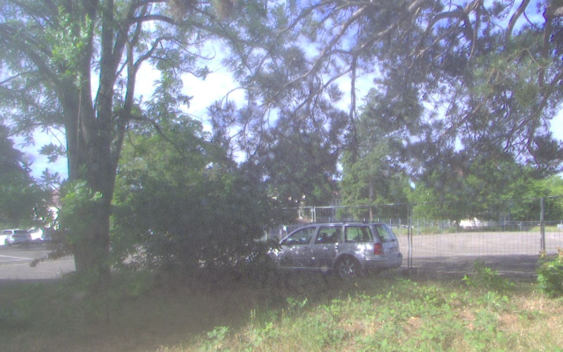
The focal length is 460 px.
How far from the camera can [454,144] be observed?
41.9 ft

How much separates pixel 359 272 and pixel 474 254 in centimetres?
1187

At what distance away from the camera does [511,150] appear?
11.6m

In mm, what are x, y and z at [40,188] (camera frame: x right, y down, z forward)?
(-2591, 146, 5146)

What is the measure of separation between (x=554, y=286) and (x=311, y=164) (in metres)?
5.20

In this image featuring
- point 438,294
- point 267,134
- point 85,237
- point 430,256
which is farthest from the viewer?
point 430,256

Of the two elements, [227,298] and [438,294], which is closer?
[438,294]

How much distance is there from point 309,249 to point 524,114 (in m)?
6.15

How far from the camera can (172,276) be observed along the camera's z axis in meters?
9.23

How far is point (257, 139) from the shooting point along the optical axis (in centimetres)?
824

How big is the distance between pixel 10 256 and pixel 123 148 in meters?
17.3

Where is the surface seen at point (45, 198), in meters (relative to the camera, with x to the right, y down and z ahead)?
(-2.64, 0.25, 5.33)

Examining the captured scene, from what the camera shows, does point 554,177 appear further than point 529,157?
No

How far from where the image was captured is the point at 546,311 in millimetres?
6008

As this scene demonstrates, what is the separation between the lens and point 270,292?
844cm

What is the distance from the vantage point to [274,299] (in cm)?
804

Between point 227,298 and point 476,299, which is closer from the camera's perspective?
point 476,299

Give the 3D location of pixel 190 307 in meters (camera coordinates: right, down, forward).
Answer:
(-1.52, 2.13, 7.67)

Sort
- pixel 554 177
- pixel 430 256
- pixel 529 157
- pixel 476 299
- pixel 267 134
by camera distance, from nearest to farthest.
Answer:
pixel 476 299
pixel 267 134
pixel 554 177
pixel 529 157
pixel 430 256

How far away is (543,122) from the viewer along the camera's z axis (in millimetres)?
11034

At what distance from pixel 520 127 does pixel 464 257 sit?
9.84 metres

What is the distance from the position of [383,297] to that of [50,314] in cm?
495

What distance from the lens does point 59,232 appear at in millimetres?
5897
